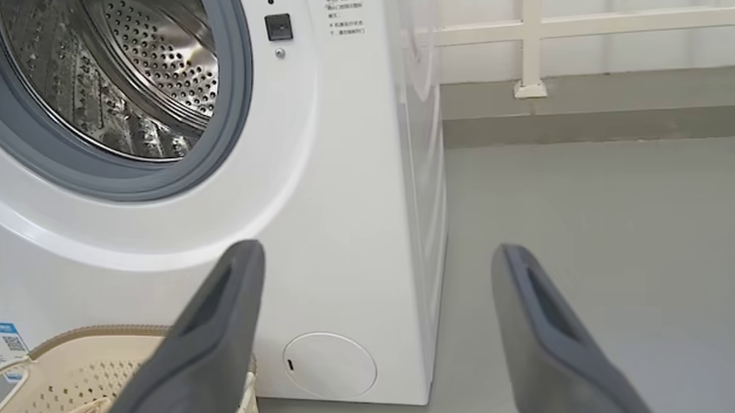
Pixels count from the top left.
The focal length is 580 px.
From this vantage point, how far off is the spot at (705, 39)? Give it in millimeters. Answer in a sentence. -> In camera coordinates, the spot at (705, 39) has a depth of 1227 mm.
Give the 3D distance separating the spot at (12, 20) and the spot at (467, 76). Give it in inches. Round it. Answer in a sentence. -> The direct distance between the spot at (12, 20) and the spot at (467, 76) works out to 37 in.
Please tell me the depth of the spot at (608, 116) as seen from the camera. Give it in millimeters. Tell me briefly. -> The spot at (608, 116) sits 1157 mm from the camera.
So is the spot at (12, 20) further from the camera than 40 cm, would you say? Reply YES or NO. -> YES
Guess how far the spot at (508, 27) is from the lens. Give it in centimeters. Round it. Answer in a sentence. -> Relative to the camera, the spot at (508, 27) sits at a depth of 118 cm.
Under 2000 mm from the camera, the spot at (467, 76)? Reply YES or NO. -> YES
